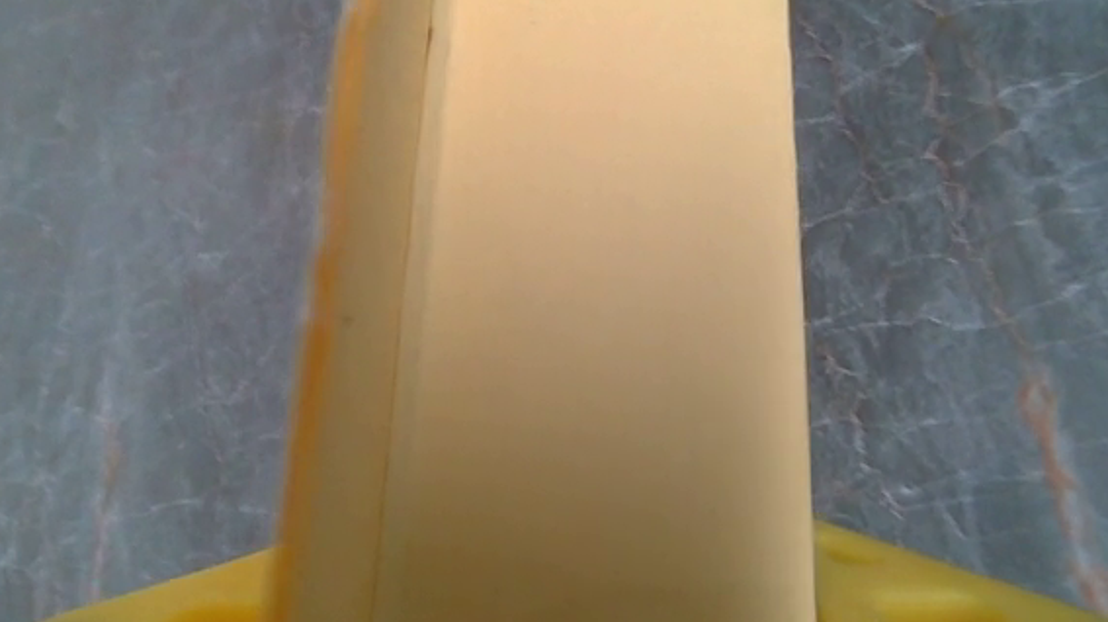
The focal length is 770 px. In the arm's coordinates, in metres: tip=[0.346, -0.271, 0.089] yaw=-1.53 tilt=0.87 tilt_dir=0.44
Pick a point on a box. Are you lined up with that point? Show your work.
Box: pixel (596, 286)
Where the gripper would land if it went straight down: (737, 542)
Offset right in the picture ≈ 0.021 m (measured parallel to the ground, though from here the point appears left of the landing spot)
Offset up in the picture ≈ 0.019 m
Picture right, in the arm's axes = (cos(yaw), sin(yaw)) = (cos(-1.53), sin(-1.53)) = (0.041, -0.999)
Picture up, in the arm's axes = (-sin(yaw), cos(yaw)) = (0.999, 0.041)
Move = offset right × picture right + offset up × picture up = 0.021 × (0.041, -0.999) + 0.019 × (0.999, 0.041) = (0.020, -0.020) m
Target = tip + move = (0.346, -0.271) + (0.020, -0.020) = (0.366, -0.291) m
Length of the move = √(0.020² + (-0.020)²) = 0.028 m
Lined up (within 0.02 m)? 0.028 ≥ 0.02, so no
